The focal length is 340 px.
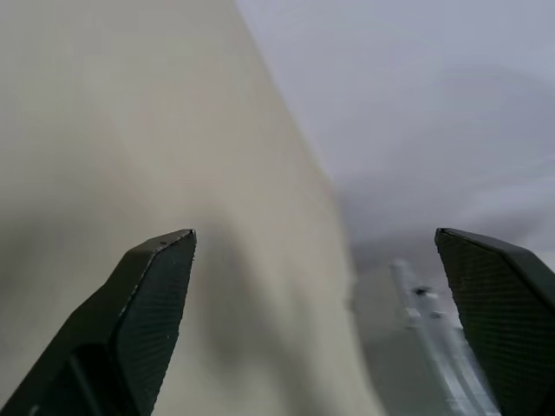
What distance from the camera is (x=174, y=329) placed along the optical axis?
8.5cm

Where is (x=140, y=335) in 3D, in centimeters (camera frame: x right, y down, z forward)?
(-2.6, 2.4, 6.5)

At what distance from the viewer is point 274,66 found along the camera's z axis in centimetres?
59.3

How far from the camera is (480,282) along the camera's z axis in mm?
80

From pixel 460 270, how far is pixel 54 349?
0.092 m

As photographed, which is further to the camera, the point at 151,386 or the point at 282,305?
the point at 282,305

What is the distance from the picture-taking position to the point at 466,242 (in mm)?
87

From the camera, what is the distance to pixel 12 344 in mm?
88

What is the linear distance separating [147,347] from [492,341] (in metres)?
0.074

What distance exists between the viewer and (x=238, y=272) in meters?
0.218

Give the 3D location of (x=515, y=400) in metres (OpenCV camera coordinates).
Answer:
(0.049, 0.039, 0.069)

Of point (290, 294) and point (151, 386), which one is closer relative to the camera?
point (151, 386)

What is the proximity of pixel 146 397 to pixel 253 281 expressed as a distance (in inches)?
6.51

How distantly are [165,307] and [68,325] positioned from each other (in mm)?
21

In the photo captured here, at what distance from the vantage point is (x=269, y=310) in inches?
9.42

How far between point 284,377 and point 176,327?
16.6 cm

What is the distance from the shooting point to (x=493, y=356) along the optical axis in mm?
75

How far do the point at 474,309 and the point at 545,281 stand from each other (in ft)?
0.064

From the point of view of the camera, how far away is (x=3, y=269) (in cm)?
9.2

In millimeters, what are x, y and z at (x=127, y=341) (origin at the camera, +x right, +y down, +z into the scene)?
(-27, 24, 61)
